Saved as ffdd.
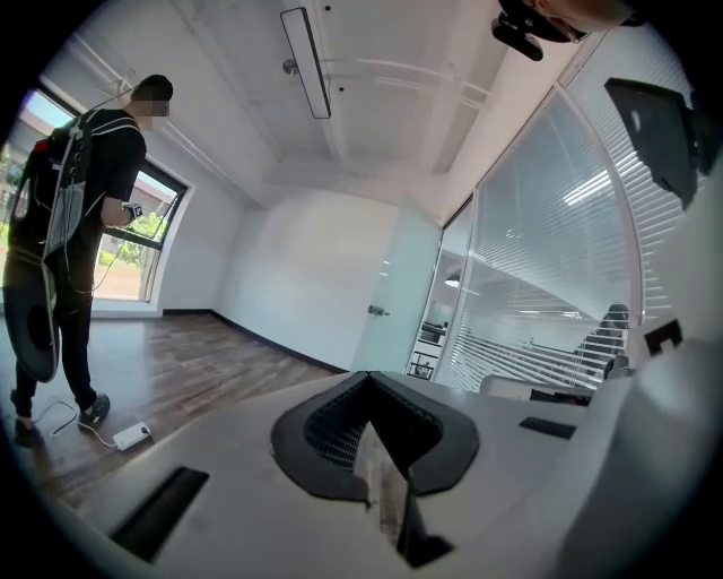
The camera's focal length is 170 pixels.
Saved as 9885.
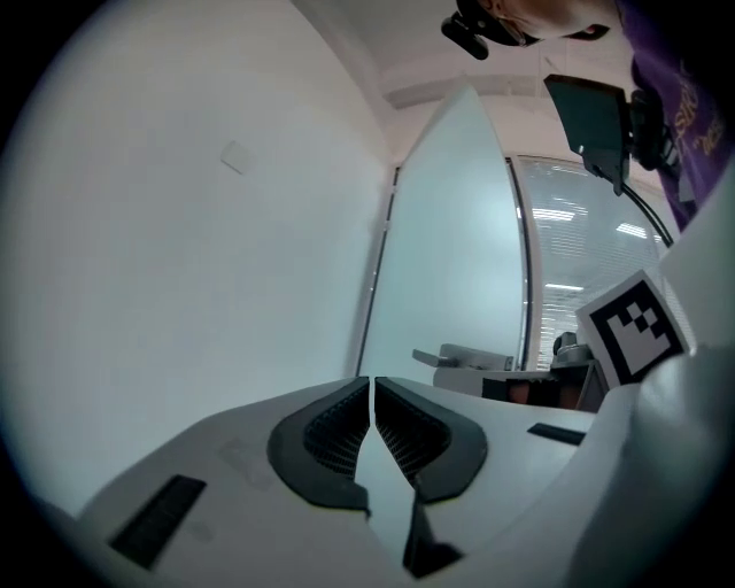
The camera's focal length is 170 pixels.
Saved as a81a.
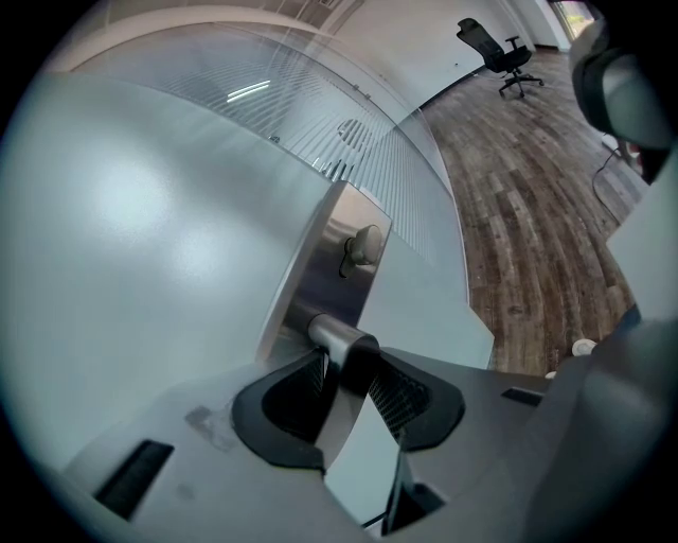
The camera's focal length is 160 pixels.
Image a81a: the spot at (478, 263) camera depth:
3 feet
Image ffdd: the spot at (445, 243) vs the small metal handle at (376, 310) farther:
the spot at (445, 243)
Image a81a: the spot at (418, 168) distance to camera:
3 feet
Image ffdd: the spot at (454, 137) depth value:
6 feet
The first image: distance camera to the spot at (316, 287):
8 feet
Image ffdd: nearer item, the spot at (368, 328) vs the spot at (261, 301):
the spot at (368, 328)
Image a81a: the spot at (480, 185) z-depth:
3 feet
